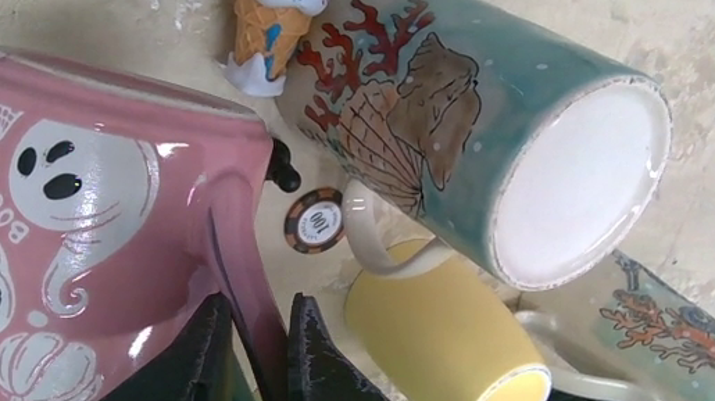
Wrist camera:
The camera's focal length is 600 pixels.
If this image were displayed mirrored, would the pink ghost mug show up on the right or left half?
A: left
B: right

B

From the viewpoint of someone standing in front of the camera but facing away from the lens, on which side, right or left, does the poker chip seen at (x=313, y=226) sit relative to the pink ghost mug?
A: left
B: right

B

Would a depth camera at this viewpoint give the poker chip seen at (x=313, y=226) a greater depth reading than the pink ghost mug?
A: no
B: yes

B

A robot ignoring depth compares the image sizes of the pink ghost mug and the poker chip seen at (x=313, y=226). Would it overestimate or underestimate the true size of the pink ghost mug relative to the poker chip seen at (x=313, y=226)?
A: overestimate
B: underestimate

A

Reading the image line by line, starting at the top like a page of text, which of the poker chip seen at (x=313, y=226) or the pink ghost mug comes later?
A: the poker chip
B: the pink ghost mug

A

